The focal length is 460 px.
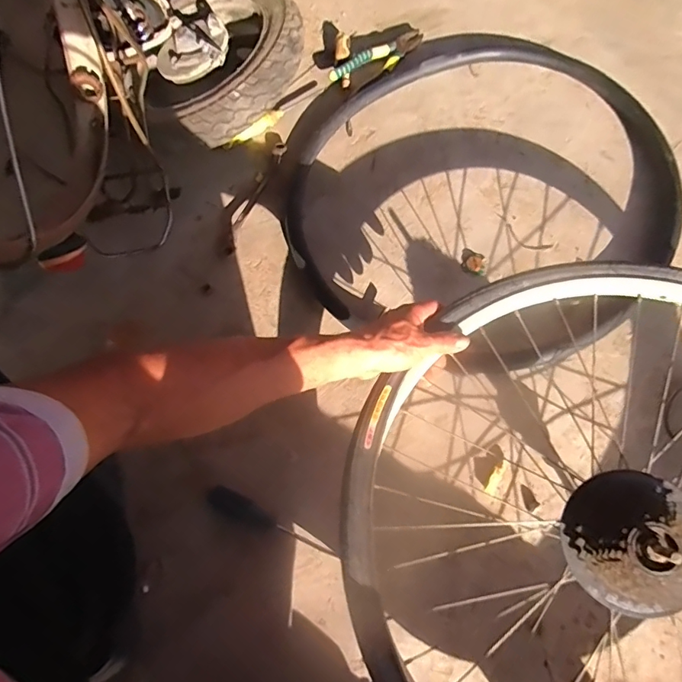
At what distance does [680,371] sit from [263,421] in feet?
1.784

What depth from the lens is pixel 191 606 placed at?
1.915ft

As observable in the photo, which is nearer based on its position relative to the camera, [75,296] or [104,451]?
[104,451]

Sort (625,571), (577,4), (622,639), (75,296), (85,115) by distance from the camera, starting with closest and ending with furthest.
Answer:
1. (625,571)
2. (622,639)
3. (85,115)
4. (75,296)
5. (577,4)

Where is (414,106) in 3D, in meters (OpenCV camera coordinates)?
(0.129, -0.410, 0.804)

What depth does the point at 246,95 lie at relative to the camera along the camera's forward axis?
0.699m

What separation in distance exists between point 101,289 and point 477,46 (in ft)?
2.604

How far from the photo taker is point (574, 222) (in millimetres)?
700

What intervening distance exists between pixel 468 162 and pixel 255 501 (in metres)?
0.626

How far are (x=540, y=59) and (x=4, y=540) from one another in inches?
39.64

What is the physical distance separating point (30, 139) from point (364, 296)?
72.1 cm

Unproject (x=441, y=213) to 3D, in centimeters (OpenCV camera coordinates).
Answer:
(16.0, -20.3, 73.5)

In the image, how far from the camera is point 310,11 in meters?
0.915

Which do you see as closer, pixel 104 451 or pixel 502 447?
pixel 104 451

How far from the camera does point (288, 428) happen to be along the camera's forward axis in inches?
25.34

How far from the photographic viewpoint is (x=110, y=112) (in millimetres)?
673

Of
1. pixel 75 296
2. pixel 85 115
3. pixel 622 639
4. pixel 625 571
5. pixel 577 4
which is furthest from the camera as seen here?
pixel 577 4

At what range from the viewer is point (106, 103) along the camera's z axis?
0.673 m

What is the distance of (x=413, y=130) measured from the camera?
80.0cm

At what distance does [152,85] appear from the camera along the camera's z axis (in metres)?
0.816

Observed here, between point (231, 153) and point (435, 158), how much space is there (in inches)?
13.86

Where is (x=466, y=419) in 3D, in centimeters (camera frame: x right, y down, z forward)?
(16.8, 10.6, 61.5)

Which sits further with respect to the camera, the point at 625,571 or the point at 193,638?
the point at 193,638
